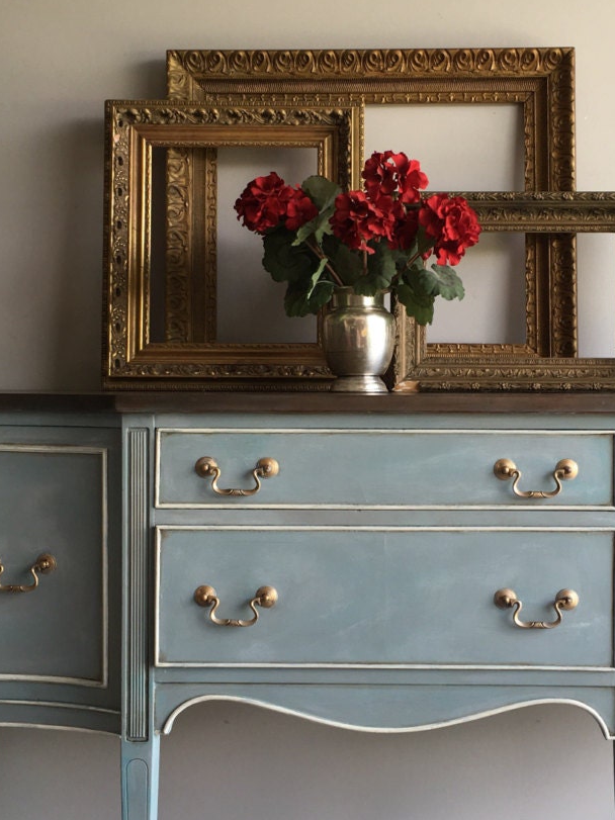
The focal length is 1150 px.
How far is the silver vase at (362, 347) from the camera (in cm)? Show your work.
Edge pixels: (347, 289), (347, 392)
True size ≈ 17.7 cm
Apparent size = 392 - 289 = 103 px
Distance from the camera = focal length · true size / apparent size = 1150 · 17.7 / 103 = 197.6 cm
